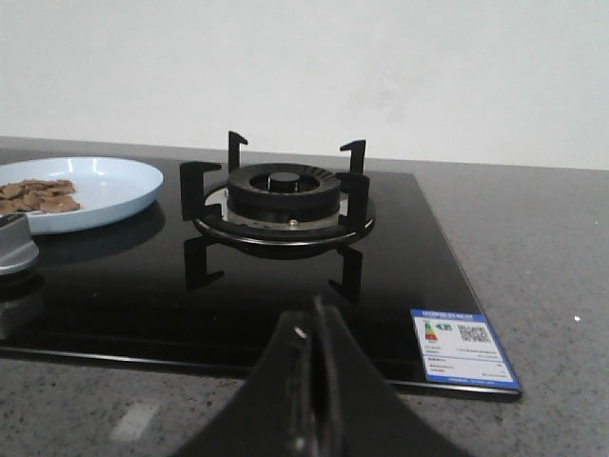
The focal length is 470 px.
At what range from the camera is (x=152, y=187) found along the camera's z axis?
488 millimetres

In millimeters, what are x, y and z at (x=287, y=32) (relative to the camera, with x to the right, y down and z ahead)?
(-19, -262, 667)

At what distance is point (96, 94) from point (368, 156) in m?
0.427

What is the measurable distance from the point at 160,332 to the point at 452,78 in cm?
57.0

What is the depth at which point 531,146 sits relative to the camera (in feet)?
2.318

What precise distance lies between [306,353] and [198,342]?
18.5 cm

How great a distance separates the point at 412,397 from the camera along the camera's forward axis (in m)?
0.235

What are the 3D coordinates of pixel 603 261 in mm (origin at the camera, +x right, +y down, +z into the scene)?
(258, 37, 404)

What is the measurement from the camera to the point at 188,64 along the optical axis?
69.3 cm

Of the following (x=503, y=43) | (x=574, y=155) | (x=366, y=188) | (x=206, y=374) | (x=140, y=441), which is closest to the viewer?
(x=140, y=441)

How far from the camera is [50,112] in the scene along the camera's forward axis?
73.6cm

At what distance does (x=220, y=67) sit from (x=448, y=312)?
0.529 metres

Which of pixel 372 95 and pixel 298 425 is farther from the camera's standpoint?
pixel 372 95

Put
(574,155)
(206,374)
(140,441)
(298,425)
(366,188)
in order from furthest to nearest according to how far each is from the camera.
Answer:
(574,155), (366,188), (206,374), (140,441), (298,425)

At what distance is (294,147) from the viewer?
2.400 ft

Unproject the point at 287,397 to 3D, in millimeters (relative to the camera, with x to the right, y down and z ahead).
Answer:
(-2, 29, 76)

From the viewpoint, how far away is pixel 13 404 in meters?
0.222

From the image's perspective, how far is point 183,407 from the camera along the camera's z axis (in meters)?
0.225

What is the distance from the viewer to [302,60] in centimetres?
68.1

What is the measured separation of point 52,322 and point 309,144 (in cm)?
51.0

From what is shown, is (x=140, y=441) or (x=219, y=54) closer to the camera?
(x=140, y=441)

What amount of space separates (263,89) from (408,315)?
1.620 ft
